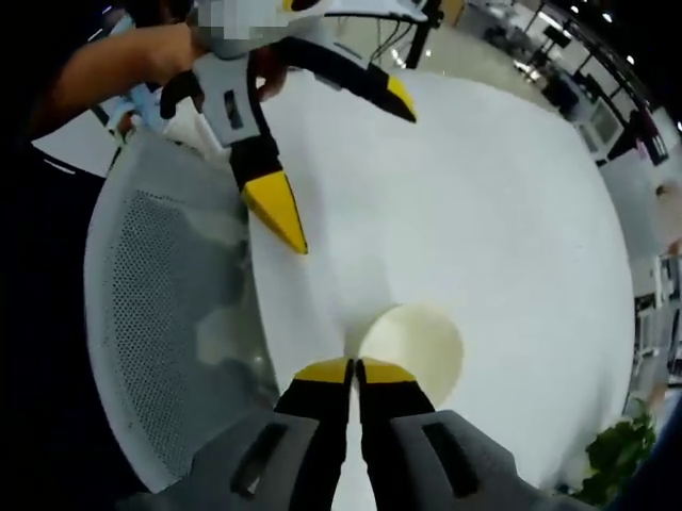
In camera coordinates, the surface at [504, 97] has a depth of 0.400 m.
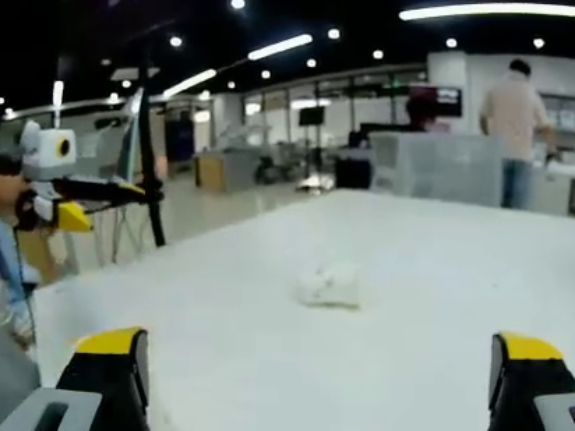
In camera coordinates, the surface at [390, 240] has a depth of 0.671 m.
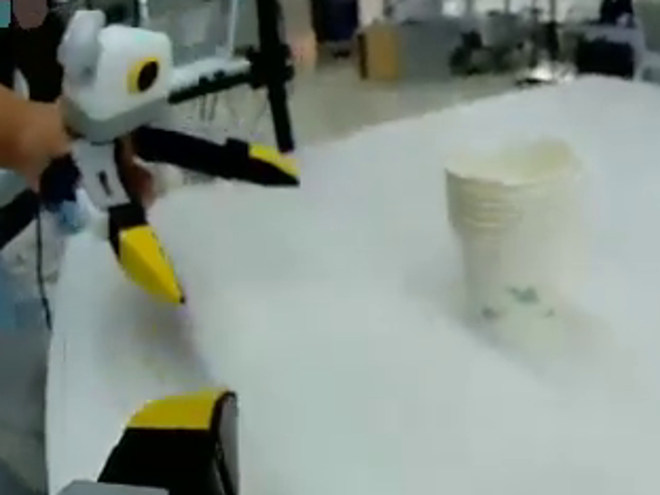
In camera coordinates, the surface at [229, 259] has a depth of 0.425 m.
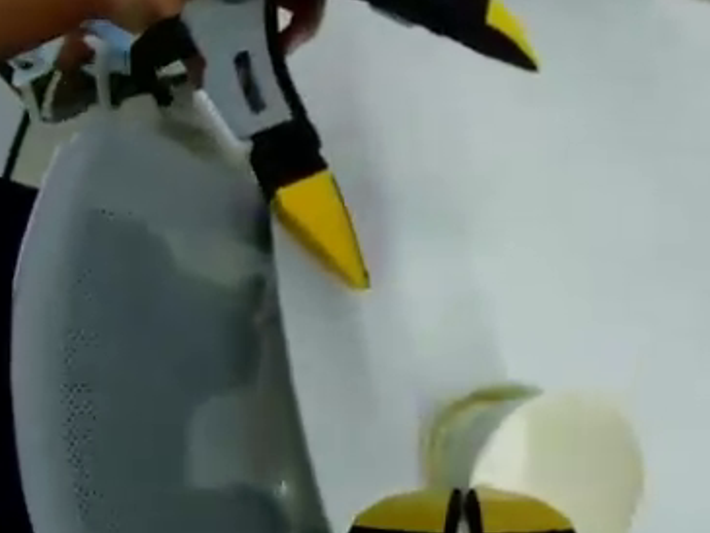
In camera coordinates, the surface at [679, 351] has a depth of 0.240 m.
